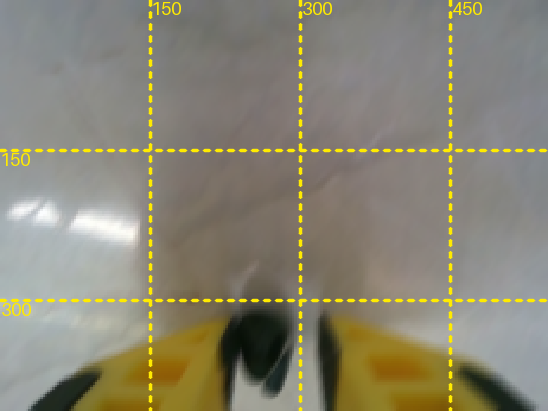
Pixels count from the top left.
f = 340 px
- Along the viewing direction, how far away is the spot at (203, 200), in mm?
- Around 75 millimetres
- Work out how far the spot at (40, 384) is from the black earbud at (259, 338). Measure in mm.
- Around 66 millimetres
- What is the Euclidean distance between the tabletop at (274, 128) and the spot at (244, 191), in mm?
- Around 15 millimetres
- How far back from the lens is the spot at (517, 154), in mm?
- Around 76 millimetres
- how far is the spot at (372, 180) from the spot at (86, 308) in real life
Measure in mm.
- Around 77 millimetres
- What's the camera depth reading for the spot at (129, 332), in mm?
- Around 90 millimetres
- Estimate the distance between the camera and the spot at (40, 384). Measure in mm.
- Around 95 millimetres
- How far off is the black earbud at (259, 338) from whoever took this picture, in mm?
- Around 84 millimetres
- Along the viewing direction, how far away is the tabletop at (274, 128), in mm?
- Around 69 millimetres
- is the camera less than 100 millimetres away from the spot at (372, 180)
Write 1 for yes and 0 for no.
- 1
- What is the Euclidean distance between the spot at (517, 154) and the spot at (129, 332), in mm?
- Around 106 millimetres
